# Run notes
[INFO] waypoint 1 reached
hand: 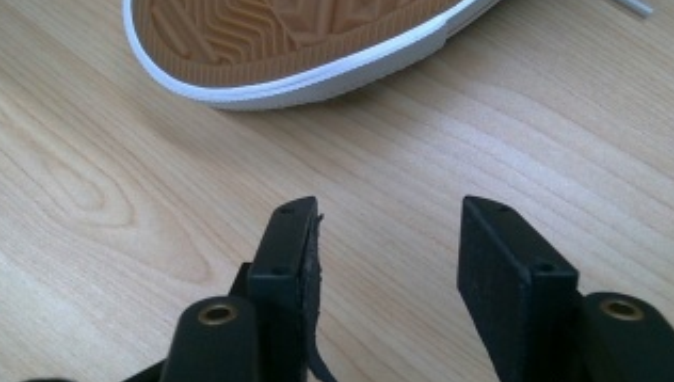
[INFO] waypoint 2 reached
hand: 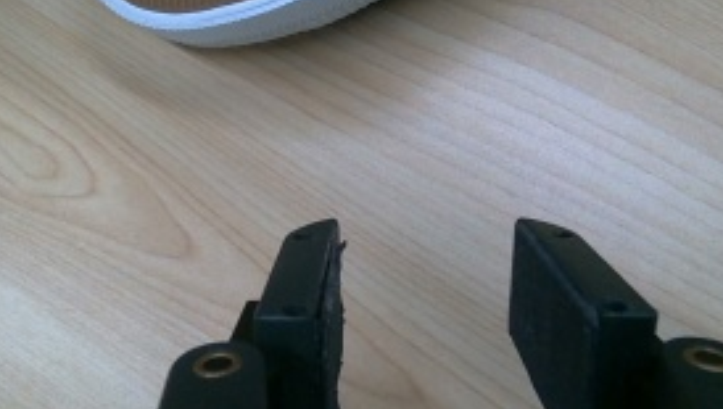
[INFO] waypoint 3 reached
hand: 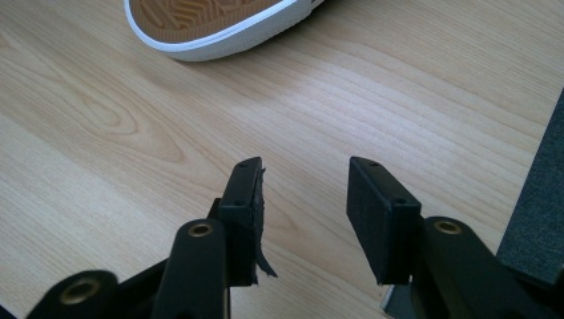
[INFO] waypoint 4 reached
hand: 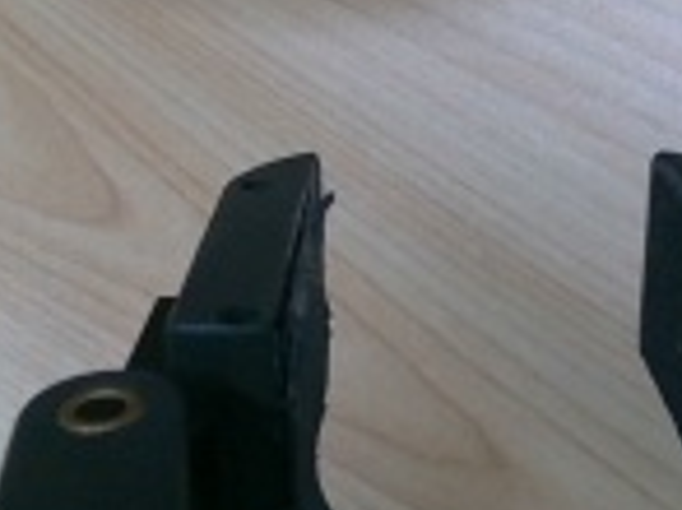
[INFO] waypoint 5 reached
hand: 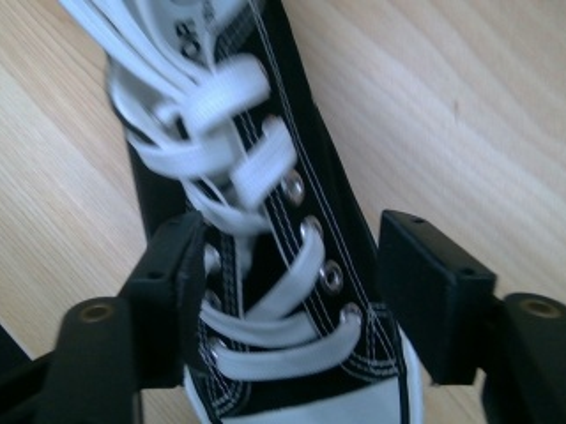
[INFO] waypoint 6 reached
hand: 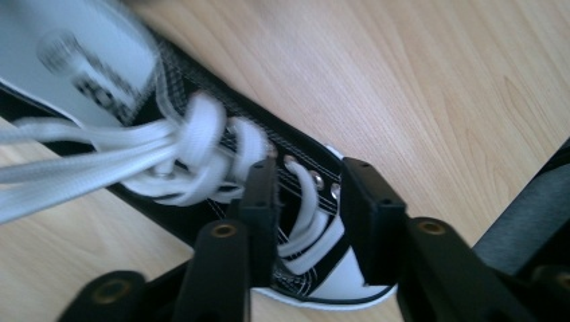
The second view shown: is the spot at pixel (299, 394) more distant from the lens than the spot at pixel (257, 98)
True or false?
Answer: False.
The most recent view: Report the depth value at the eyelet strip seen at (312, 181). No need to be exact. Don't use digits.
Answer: Eighteen centimetres.
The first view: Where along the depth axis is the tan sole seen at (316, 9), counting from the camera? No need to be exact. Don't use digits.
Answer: Fifteen centimetres.
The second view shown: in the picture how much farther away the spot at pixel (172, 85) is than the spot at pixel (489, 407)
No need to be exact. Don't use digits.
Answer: Three centimetres.
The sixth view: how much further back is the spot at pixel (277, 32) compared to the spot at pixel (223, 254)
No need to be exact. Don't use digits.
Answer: Twelve centimetres.
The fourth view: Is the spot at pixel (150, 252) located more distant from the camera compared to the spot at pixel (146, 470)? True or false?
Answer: True.
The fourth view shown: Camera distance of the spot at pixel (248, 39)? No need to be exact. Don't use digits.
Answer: Nineteen centimetres.
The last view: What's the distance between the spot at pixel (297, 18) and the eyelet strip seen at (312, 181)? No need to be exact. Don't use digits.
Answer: Ten centimetres.
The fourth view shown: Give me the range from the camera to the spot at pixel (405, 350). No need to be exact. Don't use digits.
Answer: Seventeen centimetres.
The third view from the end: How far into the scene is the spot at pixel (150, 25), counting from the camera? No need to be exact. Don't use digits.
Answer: Nineteen centimetres.
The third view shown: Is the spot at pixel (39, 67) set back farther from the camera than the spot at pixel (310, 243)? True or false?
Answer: True.
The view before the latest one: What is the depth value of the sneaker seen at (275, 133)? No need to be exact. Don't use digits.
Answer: Thirteen centimetres.
